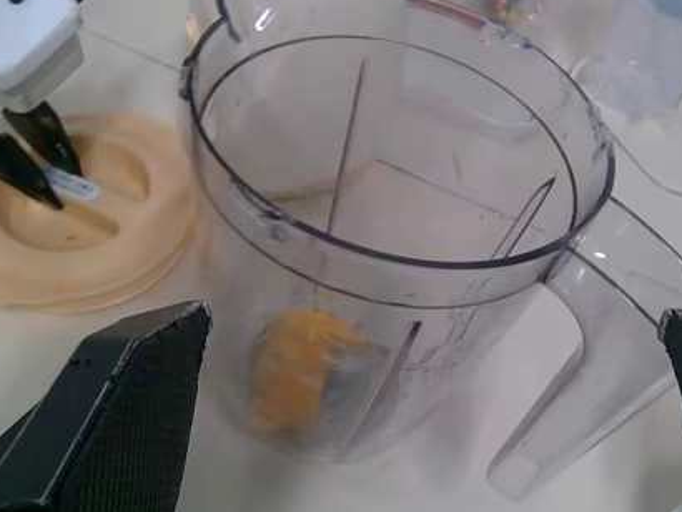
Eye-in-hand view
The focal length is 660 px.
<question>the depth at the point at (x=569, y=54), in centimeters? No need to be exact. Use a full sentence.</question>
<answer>The camera sees the point at (x=569, y=54) at a depth of 53 centimeters.</answer>
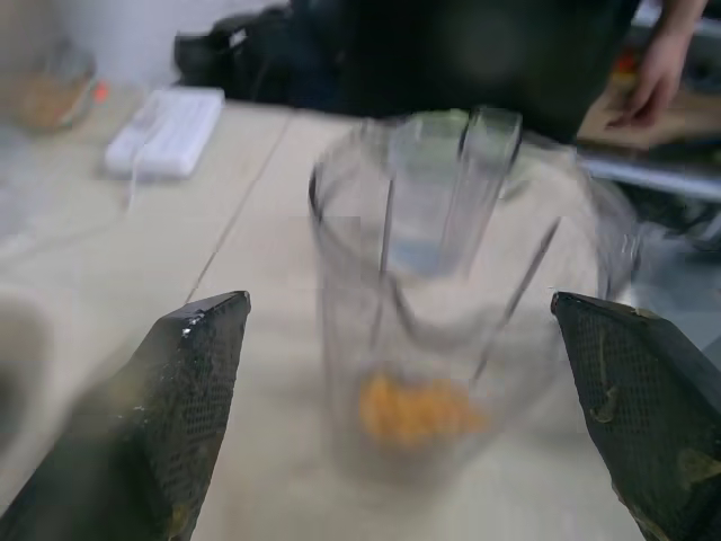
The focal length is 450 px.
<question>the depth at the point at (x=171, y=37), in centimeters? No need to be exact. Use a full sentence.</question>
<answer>The camera sees the point at (x=171, y=37) at a depth of 93 centimeters.</answer>
